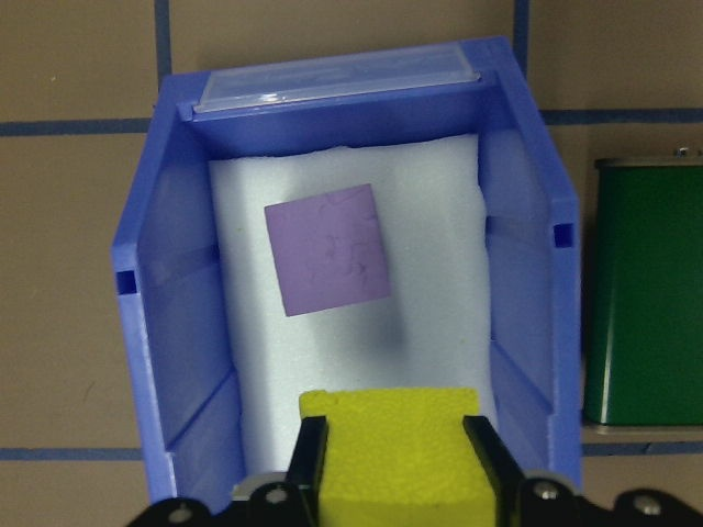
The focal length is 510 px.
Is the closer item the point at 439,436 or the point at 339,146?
the point at 439,436

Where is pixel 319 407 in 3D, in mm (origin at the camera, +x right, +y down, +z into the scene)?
(-12, 45, 160)

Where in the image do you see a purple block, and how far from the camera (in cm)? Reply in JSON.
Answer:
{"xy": [327, 264], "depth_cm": 26.2}

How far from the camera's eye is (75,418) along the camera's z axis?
379mm

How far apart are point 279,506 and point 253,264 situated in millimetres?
221

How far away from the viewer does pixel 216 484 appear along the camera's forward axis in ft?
0.94

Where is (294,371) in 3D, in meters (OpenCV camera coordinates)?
(-0.039, 0.069, 0.326)

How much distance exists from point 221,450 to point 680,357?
269 millimetres

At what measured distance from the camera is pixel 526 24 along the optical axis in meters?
0.33

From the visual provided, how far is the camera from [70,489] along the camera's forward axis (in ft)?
1.27

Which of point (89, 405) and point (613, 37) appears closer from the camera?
point (613, 37)

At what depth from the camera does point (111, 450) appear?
0.38m

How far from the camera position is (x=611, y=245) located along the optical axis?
0.932 feet

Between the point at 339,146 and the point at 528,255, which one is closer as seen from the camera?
the point at 528,255

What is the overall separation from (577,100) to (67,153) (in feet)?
1.13

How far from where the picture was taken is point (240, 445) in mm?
326

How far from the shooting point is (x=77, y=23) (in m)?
0.34

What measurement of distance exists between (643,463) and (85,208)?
1.444 feet
